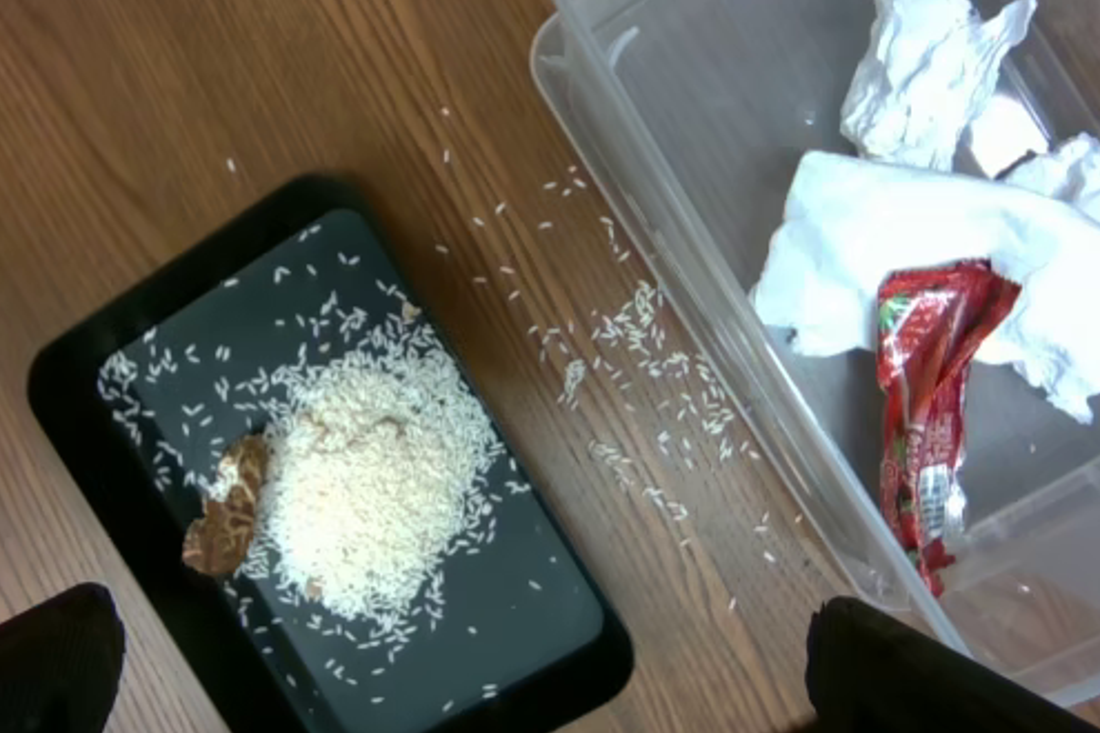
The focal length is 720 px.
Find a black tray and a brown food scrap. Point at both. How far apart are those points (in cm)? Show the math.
Black tray: at (527, 636), depth ≈ 36.0 cm
Brown food scrap: at (223, 534), depth ≈ 34.8 cm
Offset across the image ≈ 15.7 cm
Depth offset = 36.0 - 34.8 = 1.2 cm
Total distance = sqrt(offset across the image^2 + depth offset^2) = sqrt(15.7^2 + 1.2^2) = 15.7 cm
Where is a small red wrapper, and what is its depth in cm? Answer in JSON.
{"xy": [943, 305], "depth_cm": 29.5}
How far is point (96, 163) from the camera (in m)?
0.364
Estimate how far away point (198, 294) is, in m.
0.362
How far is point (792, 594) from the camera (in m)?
0.348
